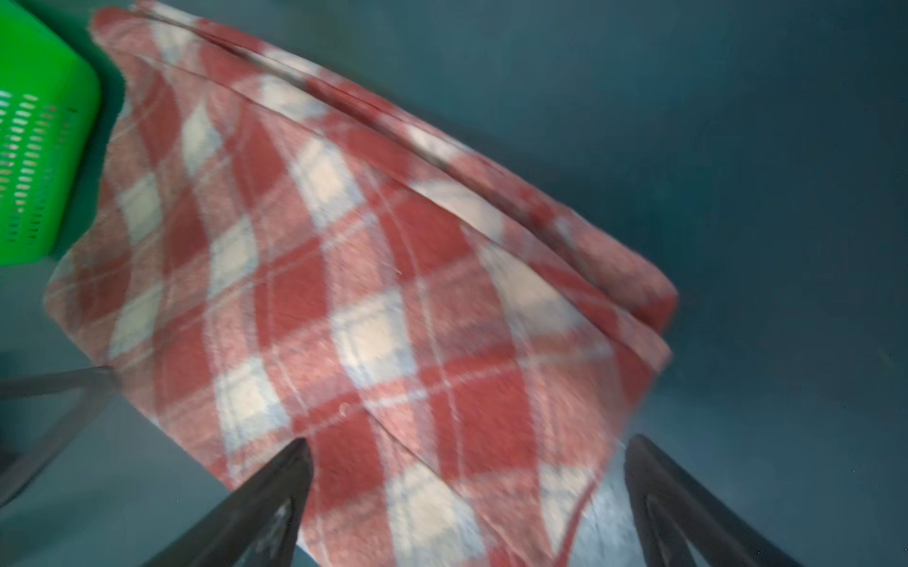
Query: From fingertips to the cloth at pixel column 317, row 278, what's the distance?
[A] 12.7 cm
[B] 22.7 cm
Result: [A] 12.7 cm
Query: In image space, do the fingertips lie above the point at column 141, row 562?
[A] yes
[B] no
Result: [A] yes
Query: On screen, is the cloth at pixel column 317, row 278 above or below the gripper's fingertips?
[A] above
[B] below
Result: [A] above
